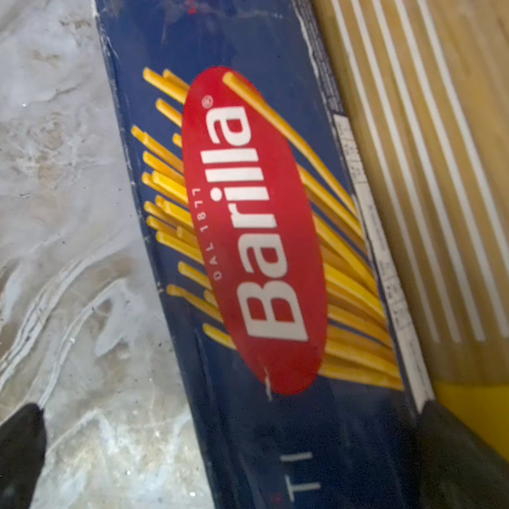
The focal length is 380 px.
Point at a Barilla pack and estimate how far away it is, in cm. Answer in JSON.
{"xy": [282, 297], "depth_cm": 9.5}
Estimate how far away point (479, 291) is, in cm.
9.6
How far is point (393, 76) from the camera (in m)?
0.110
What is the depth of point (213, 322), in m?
0.103
